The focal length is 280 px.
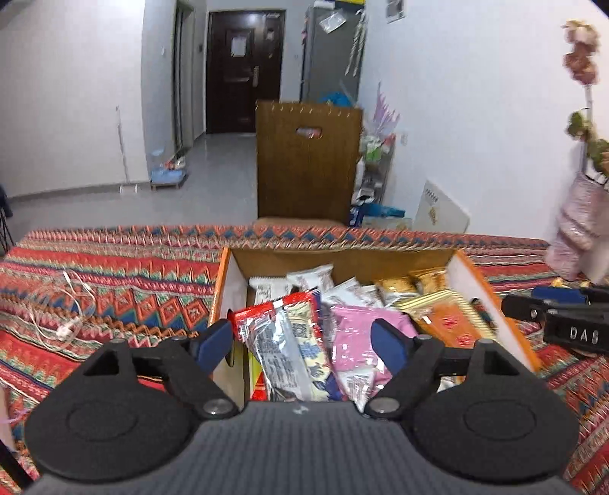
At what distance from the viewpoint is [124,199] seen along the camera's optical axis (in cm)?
216.3

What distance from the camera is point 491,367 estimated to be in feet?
0.26

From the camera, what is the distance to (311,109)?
37.02 inches

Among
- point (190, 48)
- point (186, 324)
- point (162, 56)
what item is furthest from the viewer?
point (190, 48)

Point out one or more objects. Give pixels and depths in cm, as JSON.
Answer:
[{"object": "cardboard box", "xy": [342, 259], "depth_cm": 35.9}]

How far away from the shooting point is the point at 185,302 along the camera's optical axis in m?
0.34

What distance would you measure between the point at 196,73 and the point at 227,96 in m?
0.67

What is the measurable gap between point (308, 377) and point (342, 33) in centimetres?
288.4

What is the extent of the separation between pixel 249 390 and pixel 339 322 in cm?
11.2

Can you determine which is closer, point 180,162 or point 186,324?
point 186,324

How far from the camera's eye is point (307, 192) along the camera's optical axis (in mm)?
1045

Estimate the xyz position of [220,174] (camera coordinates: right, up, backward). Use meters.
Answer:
(-0.820, 0.797, -2.696)

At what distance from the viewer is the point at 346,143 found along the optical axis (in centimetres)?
97.7

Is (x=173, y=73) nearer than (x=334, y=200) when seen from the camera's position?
No

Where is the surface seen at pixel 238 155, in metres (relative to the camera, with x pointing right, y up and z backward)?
(-0.771, 1.171, -3.212)

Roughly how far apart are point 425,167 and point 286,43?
11.414 feet

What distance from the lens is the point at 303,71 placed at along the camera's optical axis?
2.35 meters

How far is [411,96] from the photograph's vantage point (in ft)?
4.71
